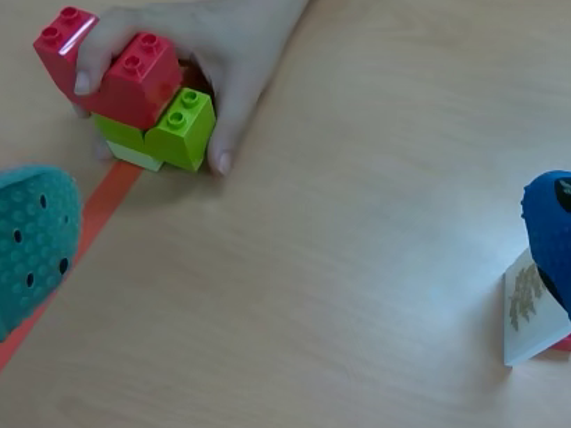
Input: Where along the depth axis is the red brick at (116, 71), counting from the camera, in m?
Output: 0.285 meters
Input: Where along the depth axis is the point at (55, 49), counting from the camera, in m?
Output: 0.290 meters
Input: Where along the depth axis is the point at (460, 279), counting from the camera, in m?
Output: 0.313 meters
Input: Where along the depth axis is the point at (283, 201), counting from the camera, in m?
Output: 0.347 meters
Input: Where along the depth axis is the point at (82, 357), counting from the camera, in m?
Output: 0.316 meters
